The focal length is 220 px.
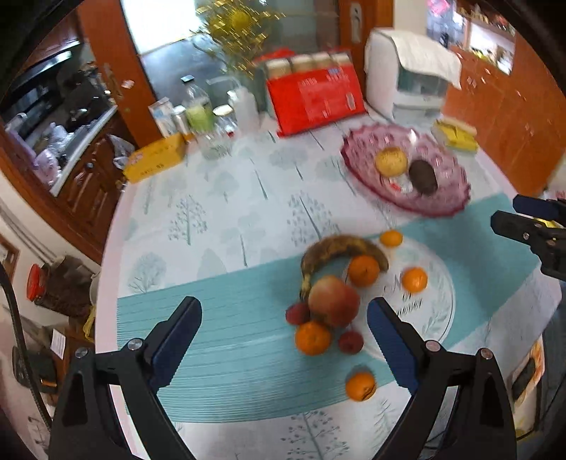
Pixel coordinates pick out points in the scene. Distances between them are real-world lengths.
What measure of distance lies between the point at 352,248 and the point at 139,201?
0.502 metres

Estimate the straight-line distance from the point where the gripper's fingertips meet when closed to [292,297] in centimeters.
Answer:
18.3

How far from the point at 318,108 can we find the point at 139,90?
53.5cm

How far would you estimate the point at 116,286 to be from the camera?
0.343 metres

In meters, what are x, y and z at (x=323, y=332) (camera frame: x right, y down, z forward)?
(0.052, 0.113, 0.245)

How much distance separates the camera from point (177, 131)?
0.540 m

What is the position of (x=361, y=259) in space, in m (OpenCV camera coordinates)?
(0.111, 0.027, 0.286)

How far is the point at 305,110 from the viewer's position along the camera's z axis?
463 millimetres

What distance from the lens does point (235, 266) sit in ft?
1.122

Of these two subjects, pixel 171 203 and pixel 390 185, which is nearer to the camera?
pixel 390 185

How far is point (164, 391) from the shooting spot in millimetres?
240

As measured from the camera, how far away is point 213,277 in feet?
1.101

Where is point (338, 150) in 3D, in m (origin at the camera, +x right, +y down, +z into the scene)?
(0.133, -0.208, 0.469)

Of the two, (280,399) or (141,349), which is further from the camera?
(280,399)

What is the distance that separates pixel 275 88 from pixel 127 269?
0.510m

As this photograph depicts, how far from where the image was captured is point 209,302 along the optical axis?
31.4 centimetres

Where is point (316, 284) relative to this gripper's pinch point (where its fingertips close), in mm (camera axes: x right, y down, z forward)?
(44, 20, 132)

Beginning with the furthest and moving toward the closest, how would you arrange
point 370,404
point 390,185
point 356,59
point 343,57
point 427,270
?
point 356,59 → point 343,57 → point 390,185 → point 427,270 → point 370,404

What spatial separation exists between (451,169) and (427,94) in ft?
0.996

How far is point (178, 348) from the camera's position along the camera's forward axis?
3.20 inches

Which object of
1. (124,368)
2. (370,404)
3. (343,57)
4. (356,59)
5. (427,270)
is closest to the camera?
(124,368)

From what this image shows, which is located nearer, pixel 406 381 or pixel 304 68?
pixel 406 381

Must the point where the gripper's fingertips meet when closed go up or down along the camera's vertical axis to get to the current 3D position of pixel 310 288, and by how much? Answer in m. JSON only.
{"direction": "down", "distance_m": 0.035}

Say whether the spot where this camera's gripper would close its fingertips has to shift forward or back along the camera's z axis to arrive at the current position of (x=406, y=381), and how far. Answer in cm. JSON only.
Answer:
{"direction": "back", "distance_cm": 7.0}

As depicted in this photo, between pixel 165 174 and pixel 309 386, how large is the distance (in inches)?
22.40

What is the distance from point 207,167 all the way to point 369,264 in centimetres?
42.2

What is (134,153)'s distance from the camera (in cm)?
51.7
